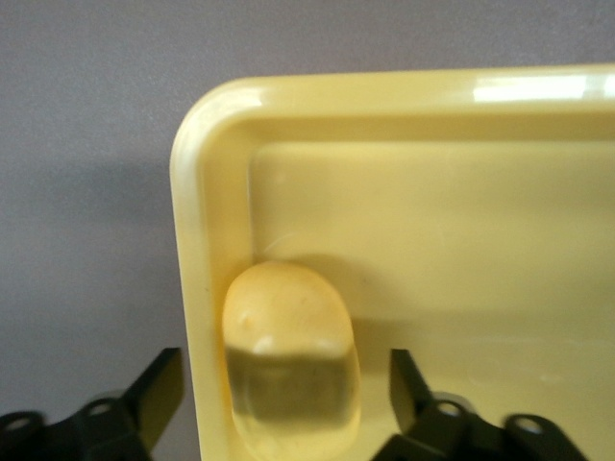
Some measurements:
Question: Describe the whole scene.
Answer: A shiny yellow tray with rounded corners sits on a plain grey surface and runs past the right side of the view. A smooth, pale-yellow oval object that looks like a potato lies inside it against the left side, with a shadow across it. Two dark gripper fingers reach in from the bottom, one on each side of the oval object.

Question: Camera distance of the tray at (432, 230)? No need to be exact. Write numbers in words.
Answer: seventeen centimetres

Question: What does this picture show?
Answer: It shows a close view of a robot gripper's dark fingers on either side of a pale-yellow, potato-like object in a yellow tray on a grey surface.

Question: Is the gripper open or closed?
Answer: It is open.

